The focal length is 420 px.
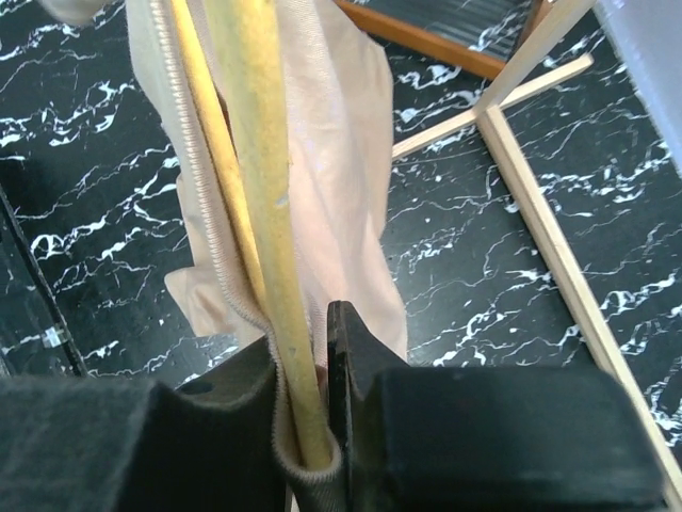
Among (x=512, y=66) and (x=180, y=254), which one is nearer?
(x=512, y=66)

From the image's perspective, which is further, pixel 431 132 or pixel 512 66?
pixel 431 132

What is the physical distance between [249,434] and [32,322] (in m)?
0.521

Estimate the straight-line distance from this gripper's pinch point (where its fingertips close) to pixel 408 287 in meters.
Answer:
0.329

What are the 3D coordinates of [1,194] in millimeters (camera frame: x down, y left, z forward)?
(-73, 381, 464)

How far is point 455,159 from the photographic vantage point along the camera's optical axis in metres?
0.474

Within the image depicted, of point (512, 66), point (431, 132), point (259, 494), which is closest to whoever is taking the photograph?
point (259, 494)

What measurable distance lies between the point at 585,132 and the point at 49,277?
62.8 centimetres

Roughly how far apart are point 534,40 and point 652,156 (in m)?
0.275

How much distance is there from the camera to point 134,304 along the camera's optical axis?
462mm

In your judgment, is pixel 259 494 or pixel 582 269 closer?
pixel 259 494

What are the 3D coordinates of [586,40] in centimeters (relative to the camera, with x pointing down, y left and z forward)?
(-25.6, -28.5, 48.3)

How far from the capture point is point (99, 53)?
1.549 feet

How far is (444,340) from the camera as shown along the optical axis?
1.528 feet

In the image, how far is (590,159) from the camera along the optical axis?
0.477 meters

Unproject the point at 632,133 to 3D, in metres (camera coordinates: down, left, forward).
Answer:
(-0.146, -0.336, 0.479)

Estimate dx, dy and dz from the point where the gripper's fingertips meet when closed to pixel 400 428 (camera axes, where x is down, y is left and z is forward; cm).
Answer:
(-0.2, -1.3, -11.2)

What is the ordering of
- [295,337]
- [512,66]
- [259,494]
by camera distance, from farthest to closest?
[512,66]
[295,337]
[259,494]

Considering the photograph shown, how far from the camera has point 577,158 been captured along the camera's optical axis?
0.477 metres

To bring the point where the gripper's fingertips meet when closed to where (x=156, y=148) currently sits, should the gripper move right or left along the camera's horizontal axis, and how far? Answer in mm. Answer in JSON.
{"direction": "left", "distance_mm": 201}

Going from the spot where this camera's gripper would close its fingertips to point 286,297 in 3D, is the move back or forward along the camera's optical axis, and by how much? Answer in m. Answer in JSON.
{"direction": "back", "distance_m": 0.059}

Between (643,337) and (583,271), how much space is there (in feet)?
0.331

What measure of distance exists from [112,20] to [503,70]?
432 millimetres

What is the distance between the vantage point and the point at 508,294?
46.9 centimetres

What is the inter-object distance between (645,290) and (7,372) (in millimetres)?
718

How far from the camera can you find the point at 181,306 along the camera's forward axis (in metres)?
0.455

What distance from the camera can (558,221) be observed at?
0.474m
